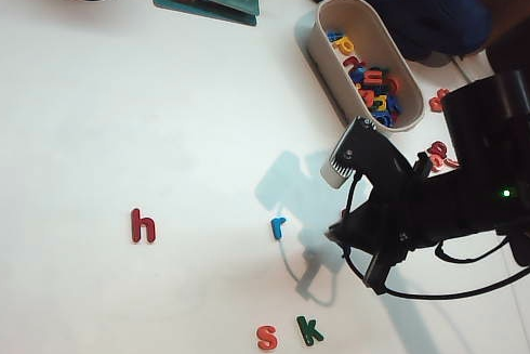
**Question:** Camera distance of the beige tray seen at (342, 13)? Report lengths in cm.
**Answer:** 65 centimetres.

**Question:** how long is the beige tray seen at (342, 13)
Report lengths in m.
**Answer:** 0.19 metres, roughly.

